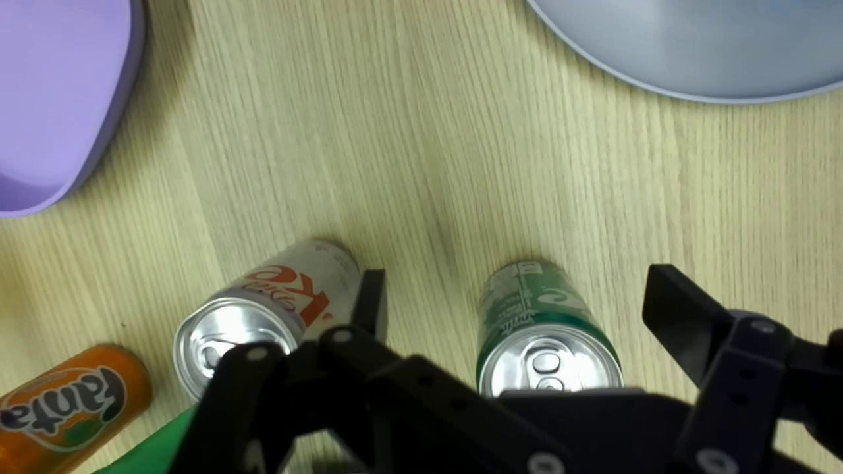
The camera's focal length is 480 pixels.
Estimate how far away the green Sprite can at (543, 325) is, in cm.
19.7
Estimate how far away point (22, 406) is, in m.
0.247
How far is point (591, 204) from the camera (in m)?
0.271
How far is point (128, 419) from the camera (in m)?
0.304
